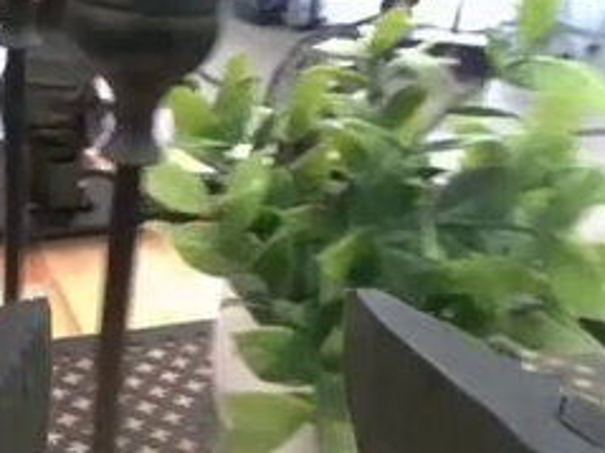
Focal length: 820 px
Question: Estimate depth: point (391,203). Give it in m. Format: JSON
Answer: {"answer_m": 0.243}

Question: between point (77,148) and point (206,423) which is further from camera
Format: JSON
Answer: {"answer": "point (77,148)"}

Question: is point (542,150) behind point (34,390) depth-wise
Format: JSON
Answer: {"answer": true}

